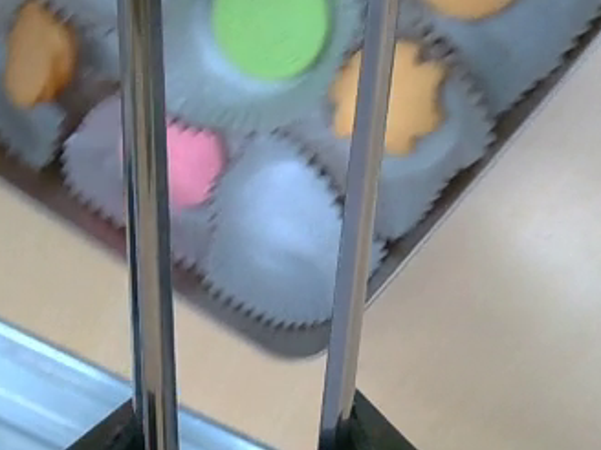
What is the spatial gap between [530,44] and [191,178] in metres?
0.135

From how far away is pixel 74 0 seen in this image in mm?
271

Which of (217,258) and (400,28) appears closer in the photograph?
(400,28)

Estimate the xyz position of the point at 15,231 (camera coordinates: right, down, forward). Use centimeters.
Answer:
(-13.2, 0.3, 33.2)

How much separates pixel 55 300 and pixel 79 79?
0.383ft

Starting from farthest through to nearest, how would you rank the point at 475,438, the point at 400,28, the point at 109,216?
the point at 475,438, the point at 109,216, the point at 400,28

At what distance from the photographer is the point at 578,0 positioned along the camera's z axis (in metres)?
0.251

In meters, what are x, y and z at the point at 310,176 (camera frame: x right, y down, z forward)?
(0.004, -0.018, 0.291)

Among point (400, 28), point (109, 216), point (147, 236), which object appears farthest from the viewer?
point (109, 216)

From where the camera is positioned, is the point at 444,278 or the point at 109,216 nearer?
the point at 109,216

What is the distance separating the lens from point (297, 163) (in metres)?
0.289

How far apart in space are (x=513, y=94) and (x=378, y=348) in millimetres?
131

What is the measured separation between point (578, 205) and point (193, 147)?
0.157 meters

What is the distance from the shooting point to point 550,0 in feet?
0.862

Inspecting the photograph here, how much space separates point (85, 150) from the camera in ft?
0.950

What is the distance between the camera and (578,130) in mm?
290

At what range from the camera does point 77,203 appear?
291 mm

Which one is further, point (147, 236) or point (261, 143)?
point (261, 143)

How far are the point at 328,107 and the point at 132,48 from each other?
176 millimetres

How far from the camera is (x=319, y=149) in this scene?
28.7 centimetres

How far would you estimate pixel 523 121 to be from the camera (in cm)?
24.8

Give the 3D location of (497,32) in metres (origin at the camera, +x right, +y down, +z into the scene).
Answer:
(0.070, -0.068, 0.270)

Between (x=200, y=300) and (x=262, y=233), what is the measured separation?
0.038 m
